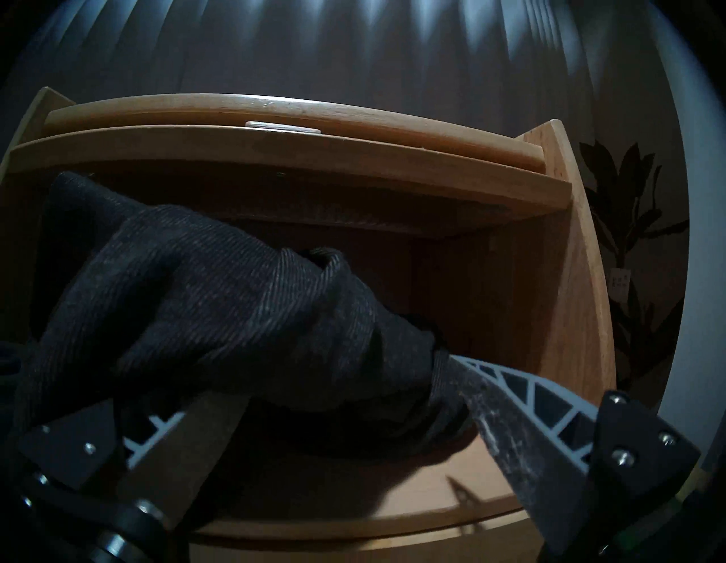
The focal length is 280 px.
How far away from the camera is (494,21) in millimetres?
1022

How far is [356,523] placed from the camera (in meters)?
0.105

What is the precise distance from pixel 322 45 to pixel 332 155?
1143 mm

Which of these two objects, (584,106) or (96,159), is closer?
(96,159)

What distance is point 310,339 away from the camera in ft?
0.297

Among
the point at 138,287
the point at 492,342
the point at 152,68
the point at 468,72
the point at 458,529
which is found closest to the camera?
the point at 138,287

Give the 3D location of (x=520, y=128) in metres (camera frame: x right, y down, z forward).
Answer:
(0.673, -0.630, 1.047)

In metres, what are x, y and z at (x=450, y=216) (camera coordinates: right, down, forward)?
(0.074, -0.051, 0.220)

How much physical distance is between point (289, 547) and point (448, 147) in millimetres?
237

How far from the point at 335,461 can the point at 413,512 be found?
0.046 meters

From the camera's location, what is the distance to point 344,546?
0.102m

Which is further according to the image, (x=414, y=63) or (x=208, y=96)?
(x=414, y=63)

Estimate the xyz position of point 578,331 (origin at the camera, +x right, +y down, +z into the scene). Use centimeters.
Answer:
(13.9, 3.3, 15.8)

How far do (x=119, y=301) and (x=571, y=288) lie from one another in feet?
0.744

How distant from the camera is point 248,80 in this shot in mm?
880

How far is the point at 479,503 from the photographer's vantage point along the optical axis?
11.5cm

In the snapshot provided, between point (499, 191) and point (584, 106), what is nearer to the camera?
point (499, 191)

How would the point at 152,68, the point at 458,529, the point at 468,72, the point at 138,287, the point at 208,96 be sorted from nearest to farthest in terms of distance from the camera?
the point at 138,287, the point at 458,529, the point at 208,96, the point at 152,68, the point at 468,72

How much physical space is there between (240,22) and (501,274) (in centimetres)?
127.6

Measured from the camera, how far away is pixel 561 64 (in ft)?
3.572

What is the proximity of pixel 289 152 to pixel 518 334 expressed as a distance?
209 millimetres

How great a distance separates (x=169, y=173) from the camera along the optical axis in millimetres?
136

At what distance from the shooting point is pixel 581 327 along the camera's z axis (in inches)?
6.14
